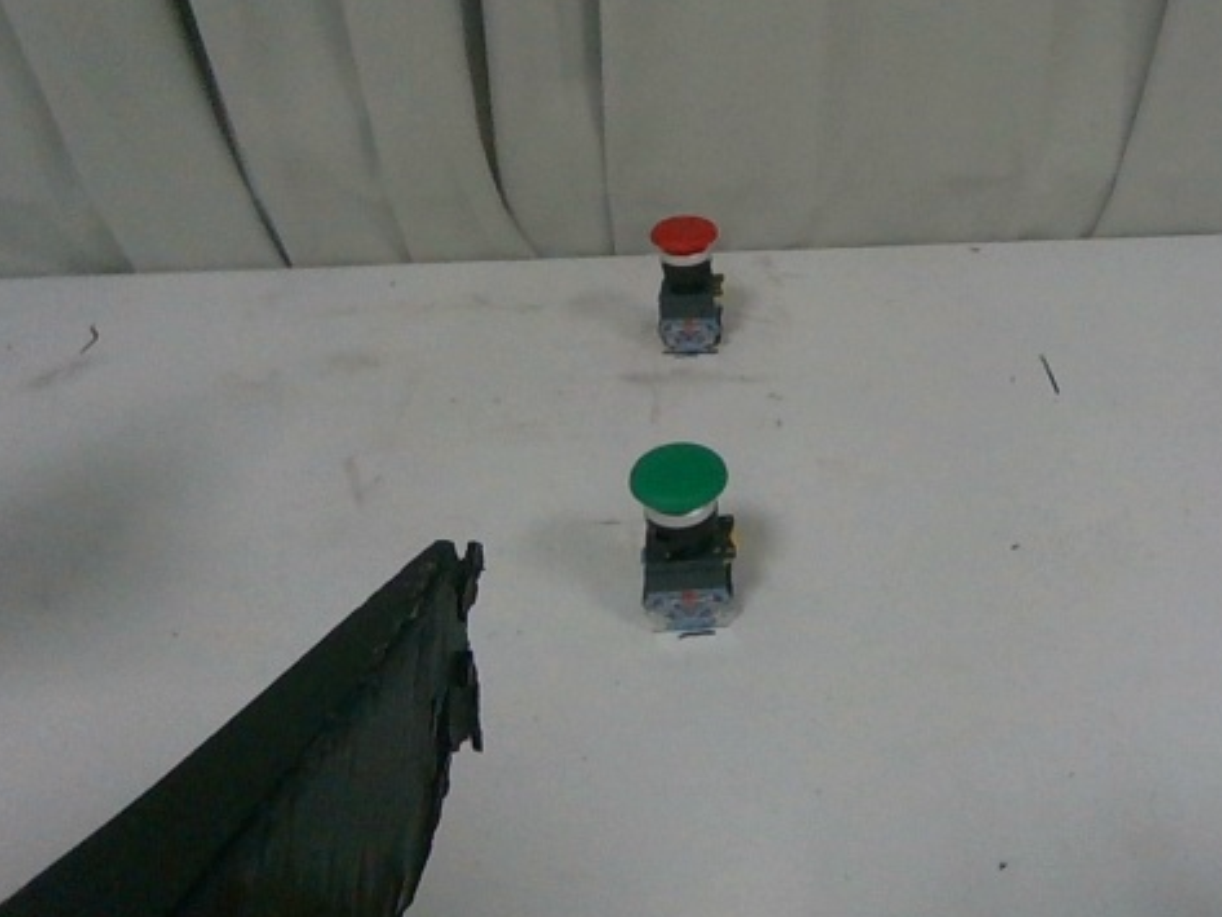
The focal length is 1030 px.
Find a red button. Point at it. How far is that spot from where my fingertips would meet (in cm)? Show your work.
Where the fingertips would meet: at (848, 545), depth ~ 10.0 cm
Red button: at (680, 236), depth ~ 58.4 cm
Ahead = object depth - fingertip depth = 58.4 - 10.0 = 48.4 cm
Right of the fingertips ~ -5.7 cm
Down from the fingertips ~ -6.7 cm
Total distance = sqrt(ahead**2 + right**2 + down**2) = sqrt(48.4**2 + (-5.7)**2 + (-6.7)**2) = 49.2 cm
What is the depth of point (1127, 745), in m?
0.38
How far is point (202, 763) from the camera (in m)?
0.07
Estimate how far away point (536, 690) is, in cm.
40.6
